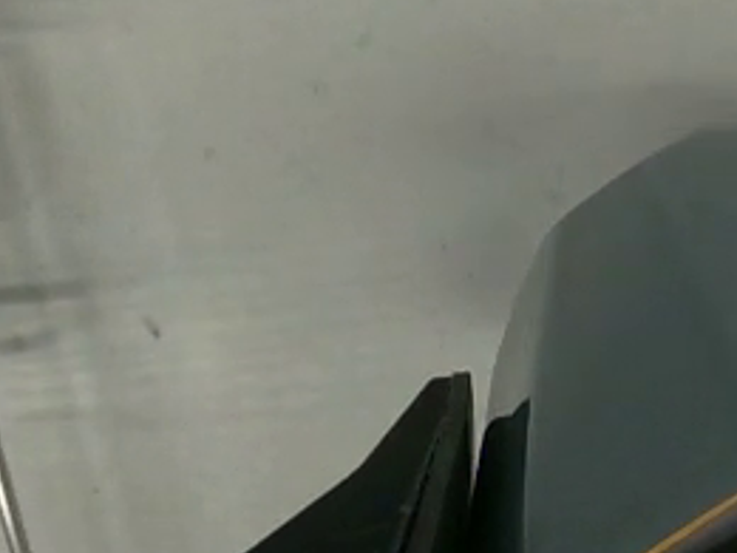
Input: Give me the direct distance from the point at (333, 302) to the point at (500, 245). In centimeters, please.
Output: Around 3.7cm.
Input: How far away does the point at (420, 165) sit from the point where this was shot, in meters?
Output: It's 0.218m away.
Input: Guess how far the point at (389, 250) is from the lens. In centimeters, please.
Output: 22.6cm or so.
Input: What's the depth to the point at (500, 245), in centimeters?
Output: It's roughly 22.1cm from the lens.
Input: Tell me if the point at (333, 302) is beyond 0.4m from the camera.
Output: No.
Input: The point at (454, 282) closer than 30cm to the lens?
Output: Yes.
